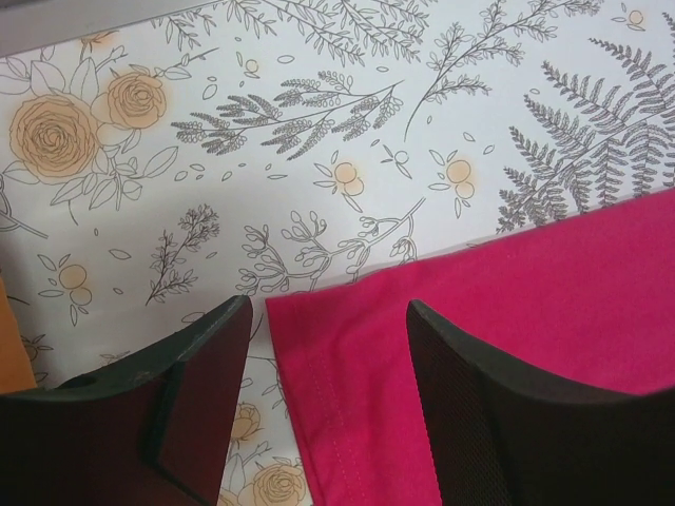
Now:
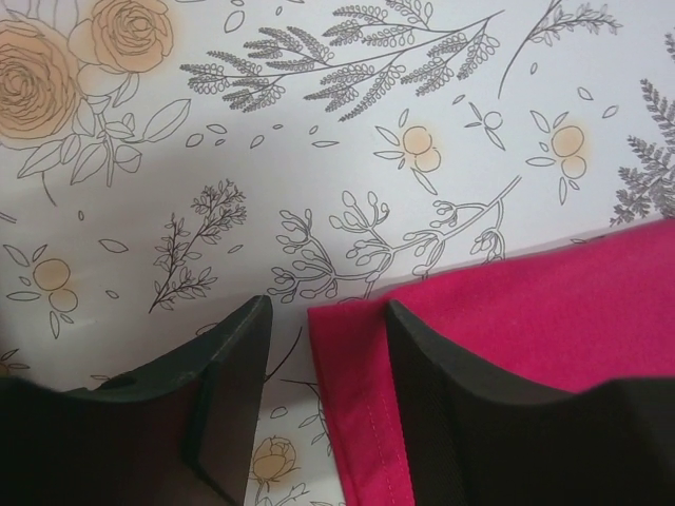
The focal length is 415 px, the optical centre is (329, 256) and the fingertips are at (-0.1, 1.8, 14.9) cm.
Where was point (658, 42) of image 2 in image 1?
[519, 100]
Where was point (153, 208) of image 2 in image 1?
[149, 226]
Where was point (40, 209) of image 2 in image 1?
[66, 227]
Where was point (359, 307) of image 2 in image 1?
[305, 298]
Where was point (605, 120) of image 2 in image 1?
[486, 156]
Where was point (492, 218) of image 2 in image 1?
[405, 229]
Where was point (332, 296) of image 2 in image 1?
[285, 290]
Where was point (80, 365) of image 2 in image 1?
[93, 346]
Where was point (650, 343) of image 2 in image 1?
[533, 324]
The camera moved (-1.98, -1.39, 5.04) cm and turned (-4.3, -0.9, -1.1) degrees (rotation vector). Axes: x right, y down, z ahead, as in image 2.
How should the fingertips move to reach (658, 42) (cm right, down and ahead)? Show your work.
Same point in image 1: (519, 100)
Lens distortion: small
With the camera's turn undone = (519, 100) rotated by (4.3, 0.9, 1.1) degrees = (537, 66)
Shift in x = 537 − 658 = -121 px
Pixels from centre = 537 − 329 = 208 px
Depth = (focal length × move right − pixels from centre × move ahead) ÷ shift = (415 × (-1.98) − 208 × 5.04) ÷ (-121) = (-821.7 − 1048.32) ÷ (-121) = -1870.02 ÷ (-121) = 15.5 cm
Right of the camera ≈ 12.5 cm
Down from the camera ≈ -8.1 cm
Offset = (right, down, depth) − fingertips = (12.5, -8.1, 15.5) − (-0.1, 1.8, 14.9) = (12.6, -9.9, 0.6) cm
Between the fingers? no
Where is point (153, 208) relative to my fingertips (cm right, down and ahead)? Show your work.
Same point in image 1: (149, 226)
Lens distortion: small
With the camera's turn undone = (149, 226) rotated by (4.3, 0.9, 1.1) degrees = (156, 191)
Shift in y = 191 − 208 = -17 px
Pixels from centre = 191 − 256 = -65 px
Depth = (focal length × move down − pixels from centre × move ahead) ÷ shift = (415 × (-1.39) − (-65) × 5.04) ÷ (-17) = (-576.85 − (-327.6)) ÷ (-17) = -249.25 ÷ (-17) = 14.7 cm
Right of the camera = (x − centre x) × depth ÷ focal length = (153 − 329) × 14.7 ÷ 415 = -6.2 cm
Down from the camera = (y − centre y) × depth ÷ focal length = (208 − 256) × 14.7 ÷ 415 = -1.7 cm
Offset = (right, down, depth) − fingertips = (-6.2, -1.7, 14.7) − (-0.1, 1.8, 14.9) = (-6.1, -3.5, -0.2) cm
Between the fingers? no
